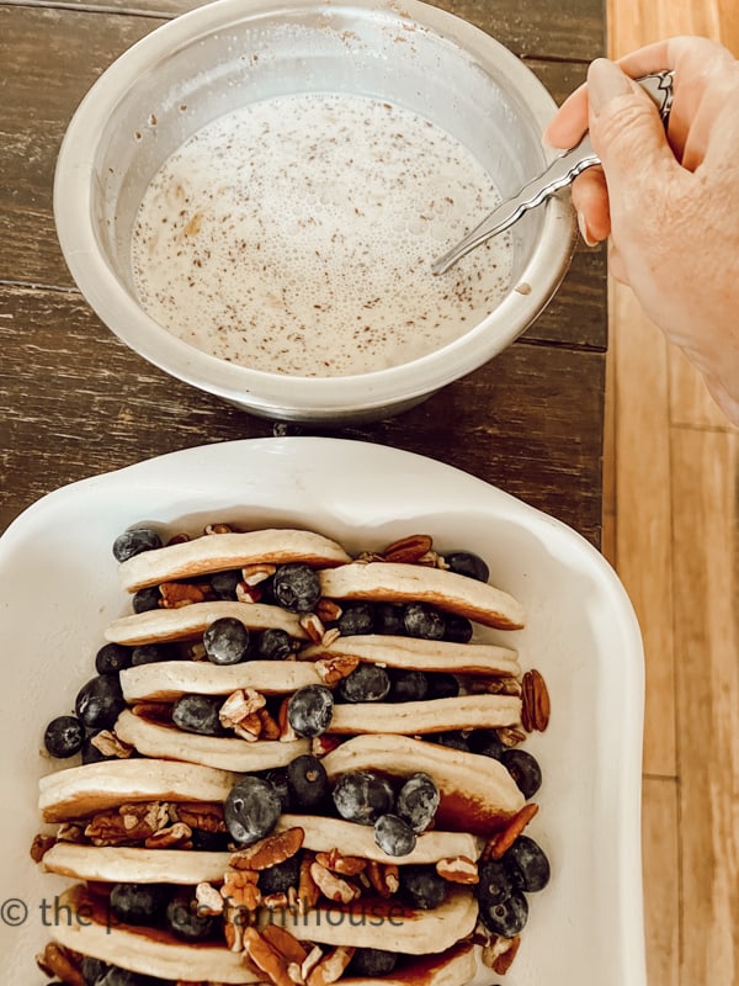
Q1. Need depth of the chopped pecan near <269, 851> from the camera.
A1. Around 37.1 centimeters.

Q2. Report the longest visible dimension of the chopped pecan near <269, 851>.
A2. It measures roughly 2.3 centimeters.

Q3. How wide should I open the fingers to get around the blueberry near <251, 810>?
A3. About 1.6 centimeters.

Q4. How much distance lies between the blueberry near <251, 810> and the chopped pecan near <269, 851>, point to point?
A4. They're about 1.3 centimeters apart.

